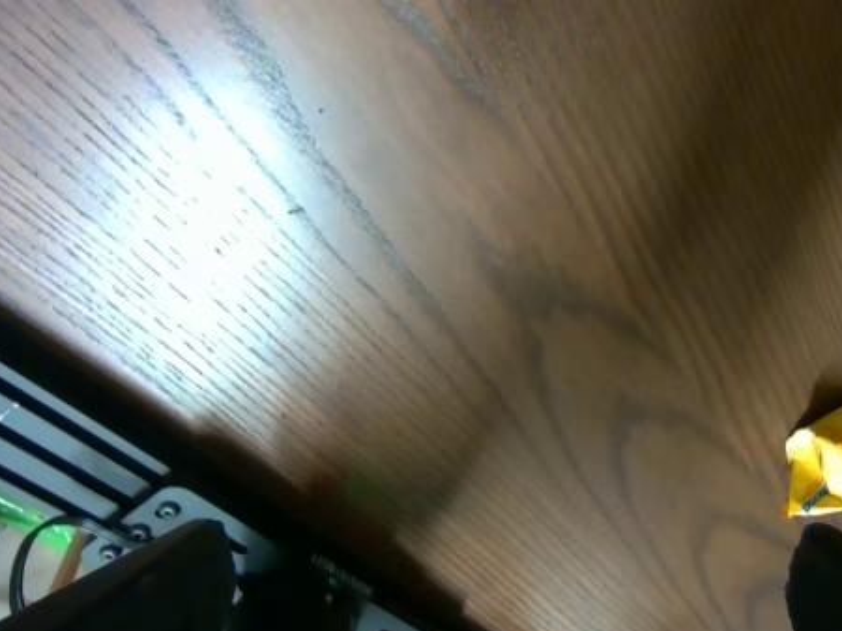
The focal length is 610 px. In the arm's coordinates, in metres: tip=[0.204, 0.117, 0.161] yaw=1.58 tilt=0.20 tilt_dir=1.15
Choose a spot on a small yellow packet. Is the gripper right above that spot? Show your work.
Small yellow packet: pixel (841, 450)
Spot straight below the gripper: (426, 203)
Error right in the picture ≈ 0.213 m
Error up in the picture ≈ -0.138 m
Picture right, in the arm's axes = (cos(yaw), sin(yaw)) = (cos(1.58), sin(1.58)) = (-0.009, 1.000)
Picture up, in the arm's axes = (-sin(yaw), cos(yaw)) = (-1.000, -0.009)
Move = error right · picture right + error up · picture up = 0.213 · (-0.009, 1.000) + (-0.138) · (-1.000, -0.009) = (0.136, 0.214) m
Target = tip + move = (0.204, 0.117) + (0.136, 0.214) = (0.340, 0.331) m
Distance to move = √(0.136² + 0.214²) = 0.254 m
Lined up (within 0.02 m)? 0.254 ≥ 0.02, so no
